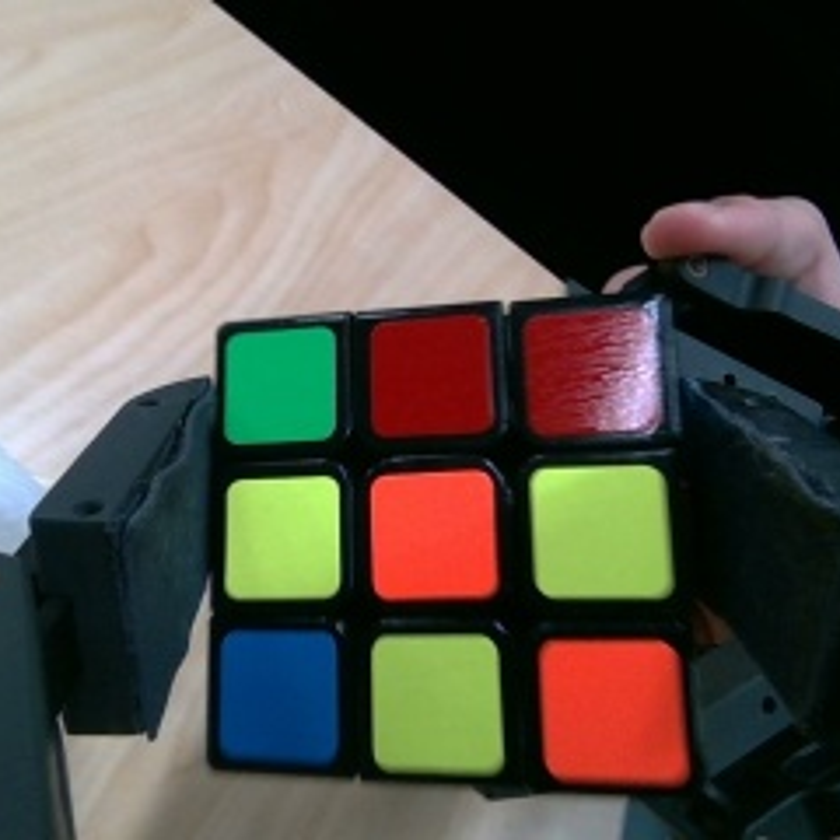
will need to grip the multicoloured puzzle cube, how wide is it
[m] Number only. 0.055
